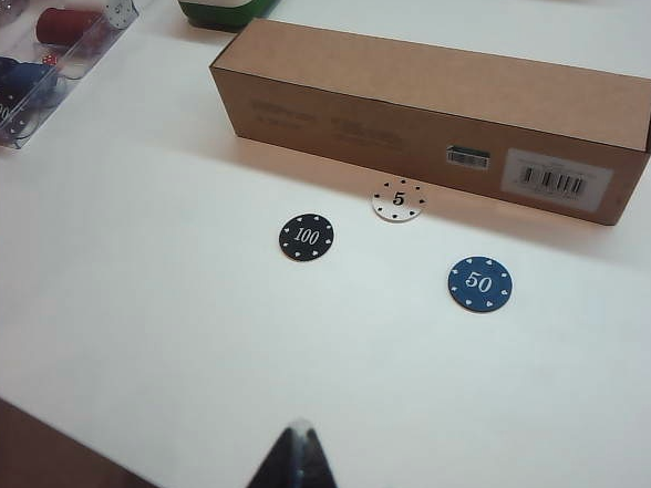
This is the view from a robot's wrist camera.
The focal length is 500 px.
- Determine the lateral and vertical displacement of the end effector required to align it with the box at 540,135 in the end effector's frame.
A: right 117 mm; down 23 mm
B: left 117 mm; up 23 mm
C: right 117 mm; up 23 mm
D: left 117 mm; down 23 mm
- A
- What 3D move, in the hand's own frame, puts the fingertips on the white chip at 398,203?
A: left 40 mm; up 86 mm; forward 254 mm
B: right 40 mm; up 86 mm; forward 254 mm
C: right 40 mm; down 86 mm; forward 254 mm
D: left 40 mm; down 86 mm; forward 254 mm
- C
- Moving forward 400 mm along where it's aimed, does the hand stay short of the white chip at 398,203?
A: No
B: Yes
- A
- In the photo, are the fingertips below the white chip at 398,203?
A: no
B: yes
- B
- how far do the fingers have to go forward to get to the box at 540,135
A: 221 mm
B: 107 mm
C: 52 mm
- A
